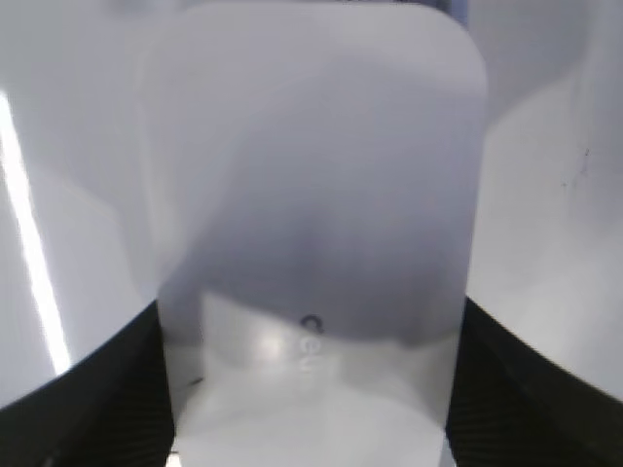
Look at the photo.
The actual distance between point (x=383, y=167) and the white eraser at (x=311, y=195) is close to 1.4 centimetres.
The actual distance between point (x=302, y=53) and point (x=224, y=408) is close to 7.3 centimetres.
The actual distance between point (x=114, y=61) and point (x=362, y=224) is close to 10.3 centimetres.
